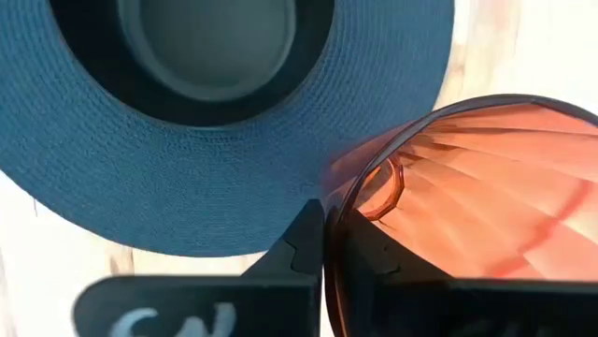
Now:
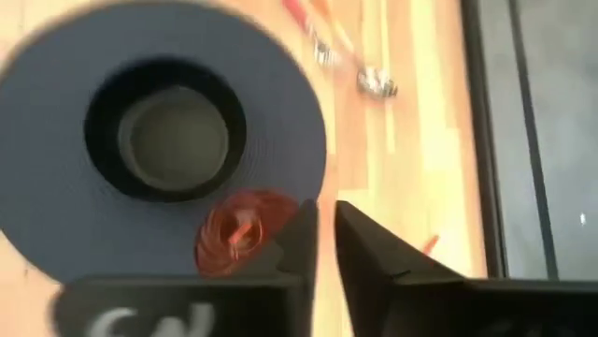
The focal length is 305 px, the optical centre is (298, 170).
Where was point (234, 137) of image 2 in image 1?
[304, 8]
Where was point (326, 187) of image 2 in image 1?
[443, 97]
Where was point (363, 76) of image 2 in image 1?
out of view
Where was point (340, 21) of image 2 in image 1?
out of view
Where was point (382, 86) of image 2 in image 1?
out of view
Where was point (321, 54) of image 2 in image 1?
out of view
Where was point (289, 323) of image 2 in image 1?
on the gripper
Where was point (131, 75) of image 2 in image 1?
out of view
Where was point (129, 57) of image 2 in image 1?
out of view
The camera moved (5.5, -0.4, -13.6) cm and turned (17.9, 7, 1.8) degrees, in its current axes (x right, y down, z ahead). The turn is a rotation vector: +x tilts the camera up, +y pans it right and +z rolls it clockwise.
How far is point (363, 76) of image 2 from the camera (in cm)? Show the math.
In image 1: out of view, so can't triangulate
Depth ≈ 46.8 cm
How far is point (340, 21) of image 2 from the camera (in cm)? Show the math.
In image 1: out of view, so can't triangulate
Depth ≈ 47.4 cm
